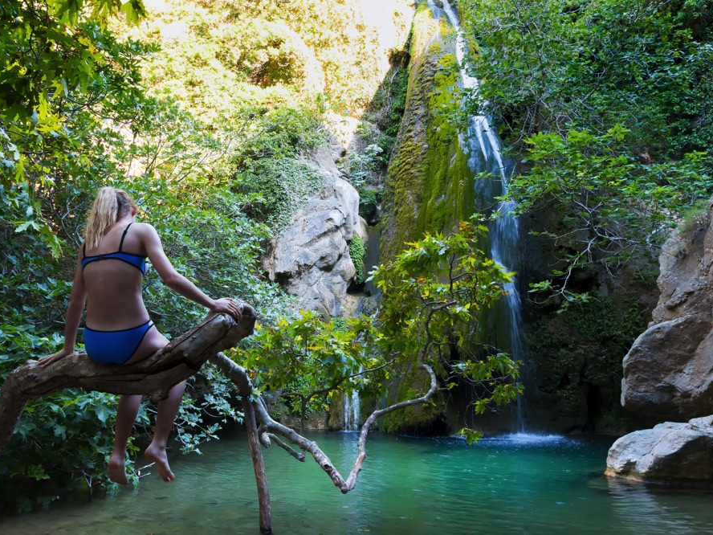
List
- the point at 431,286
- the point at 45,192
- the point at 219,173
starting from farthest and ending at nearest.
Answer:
1. the point at 219,173
2. the point at 45,192
3. the point at 431,286

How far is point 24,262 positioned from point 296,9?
596 inches

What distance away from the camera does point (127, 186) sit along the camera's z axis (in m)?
7.70

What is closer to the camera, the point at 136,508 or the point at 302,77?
the point at 136,508

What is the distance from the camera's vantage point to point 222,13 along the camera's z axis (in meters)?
18.3

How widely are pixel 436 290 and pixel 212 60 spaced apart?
46.0ft

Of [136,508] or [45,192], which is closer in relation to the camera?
[136,508]

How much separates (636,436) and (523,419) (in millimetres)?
5267

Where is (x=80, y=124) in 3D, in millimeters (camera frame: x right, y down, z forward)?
(-3639, -1891, 7767)

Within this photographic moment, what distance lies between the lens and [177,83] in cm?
1632

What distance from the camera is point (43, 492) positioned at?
20.6ft

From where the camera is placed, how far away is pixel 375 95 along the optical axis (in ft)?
67.9

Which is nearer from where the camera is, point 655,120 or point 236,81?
point 655,120

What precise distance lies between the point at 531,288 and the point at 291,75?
32.0ft

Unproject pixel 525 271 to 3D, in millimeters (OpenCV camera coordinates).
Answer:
(4283, 112, 15247)

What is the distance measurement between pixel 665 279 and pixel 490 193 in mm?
5985

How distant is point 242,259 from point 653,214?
701 centimetres

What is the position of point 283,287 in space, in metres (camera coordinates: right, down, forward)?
(-1.87, 0.51, 15.30)

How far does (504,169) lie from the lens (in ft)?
50.9

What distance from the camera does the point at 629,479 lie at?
325 inches

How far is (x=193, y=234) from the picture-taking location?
10162 mm

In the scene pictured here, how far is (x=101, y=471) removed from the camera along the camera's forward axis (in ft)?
20.8

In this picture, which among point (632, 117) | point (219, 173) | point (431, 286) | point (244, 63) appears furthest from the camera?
point (244, 63)
